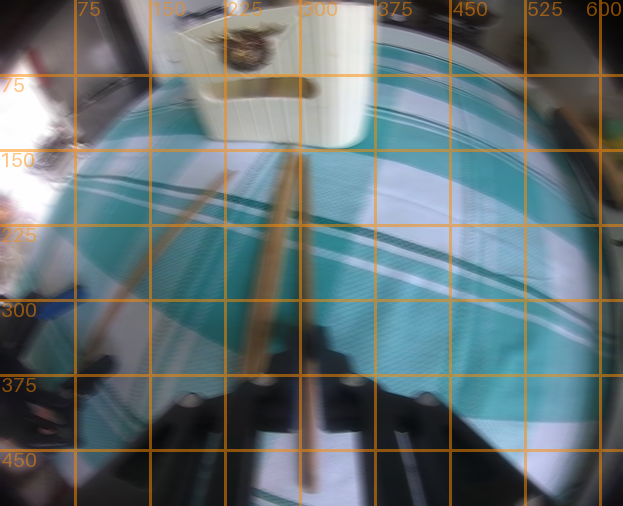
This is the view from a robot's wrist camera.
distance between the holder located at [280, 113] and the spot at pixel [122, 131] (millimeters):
336
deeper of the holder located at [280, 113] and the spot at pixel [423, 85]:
spot at pixel [423, 85]
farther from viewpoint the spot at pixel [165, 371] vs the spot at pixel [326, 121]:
spot at pixel [326, 121]
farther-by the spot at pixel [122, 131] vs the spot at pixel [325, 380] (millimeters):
188
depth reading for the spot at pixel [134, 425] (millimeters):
104
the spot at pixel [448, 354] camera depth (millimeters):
114
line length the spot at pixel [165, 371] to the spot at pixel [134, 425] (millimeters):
55
